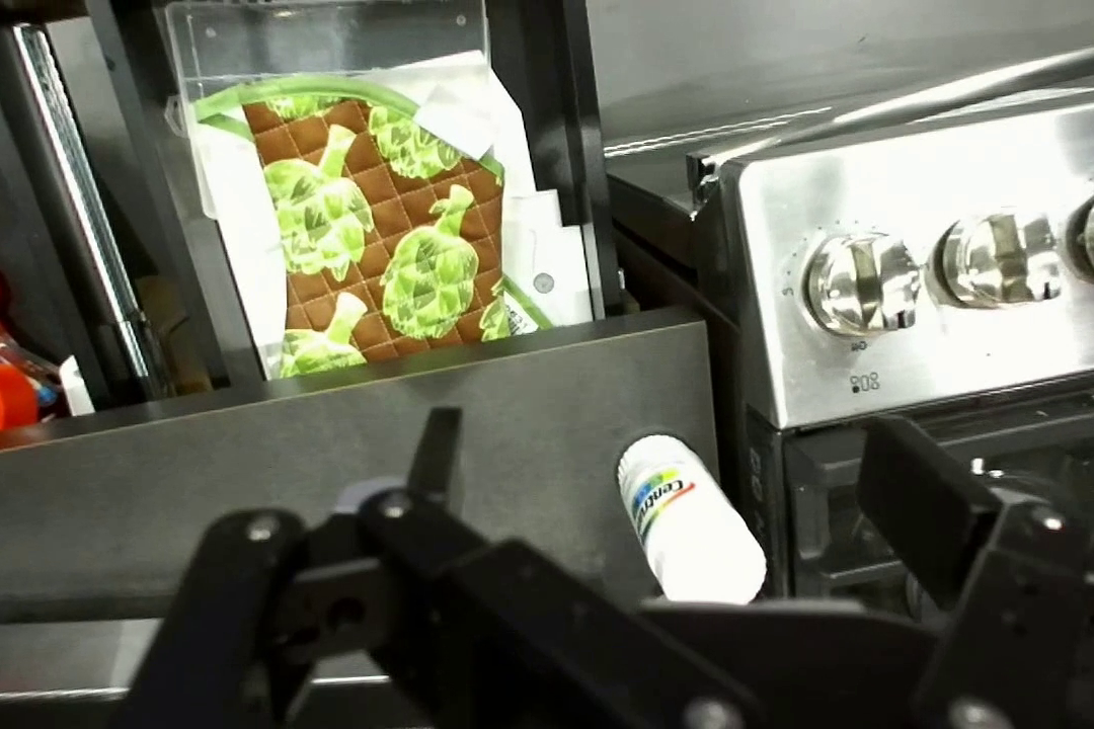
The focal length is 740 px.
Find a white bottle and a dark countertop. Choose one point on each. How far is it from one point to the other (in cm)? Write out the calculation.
White bottle: pixel (693, 521), depth ≈ 36.2 cm
Dark countertop: pixel (541, 436), depth ≈ 43.8 cm
Gap across the image ≈ 8.0 cm
Depth gap = 43.8 - 36.2 = 7.6 cm
Distance = √(gap across the image² + depth gap²) = √(8.0² + 7.6²) = 11.0 cm
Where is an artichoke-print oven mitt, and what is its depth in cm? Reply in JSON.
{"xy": [379, 233], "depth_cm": 46.1}
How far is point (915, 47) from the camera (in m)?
1.18
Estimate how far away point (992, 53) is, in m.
1.20
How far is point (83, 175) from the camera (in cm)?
49.1
